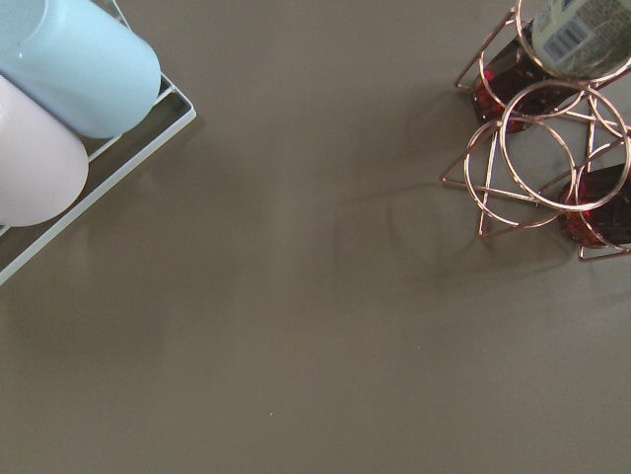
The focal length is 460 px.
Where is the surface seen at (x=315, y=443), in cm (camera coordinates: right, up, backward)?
(0.0, -15.9, -35.8)

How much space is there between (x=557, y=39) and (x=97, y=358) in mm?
399

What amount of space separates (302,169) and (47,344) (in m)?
0.24

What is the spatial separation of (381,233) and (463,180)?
0.09 meters

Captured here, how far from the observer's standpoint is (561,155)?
0.42 m

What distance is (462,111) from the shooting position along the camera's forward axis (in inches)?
16.32

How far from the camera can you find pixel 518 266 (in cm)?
39.6

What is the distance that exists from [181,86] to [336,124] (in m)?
0.14

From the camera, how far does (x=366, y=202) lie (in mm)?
394

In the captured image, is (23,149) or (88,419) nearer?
(23,149)

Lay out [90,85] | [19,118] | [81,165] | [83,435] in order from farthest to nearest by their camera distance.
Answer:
[83,435], [81,165], [90,85], [19,118]

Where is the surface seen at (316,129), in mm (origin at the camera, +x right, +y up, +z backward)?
(1, 96, -401)

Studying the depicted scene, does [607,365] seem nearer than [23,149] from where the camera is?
No

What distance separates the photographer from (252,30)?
0.41 meters

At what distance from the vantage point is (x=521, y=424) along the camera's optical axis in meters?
0.37

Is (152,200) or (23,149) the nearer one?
(23,149)

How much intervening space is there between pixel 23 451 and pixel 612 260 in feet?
1.66

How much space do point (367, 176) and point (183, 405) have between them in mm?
239

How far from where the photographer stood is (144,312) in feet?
1.20

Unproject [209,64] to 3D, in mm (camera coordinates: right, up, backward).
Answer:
(-94, 154, -403)

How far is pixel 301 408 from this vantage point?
362 mm

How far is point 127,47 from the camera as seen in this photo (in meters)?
0.28

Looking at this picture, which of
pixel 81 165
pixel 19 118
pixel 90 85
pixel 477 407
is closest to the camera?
pixel 19 118
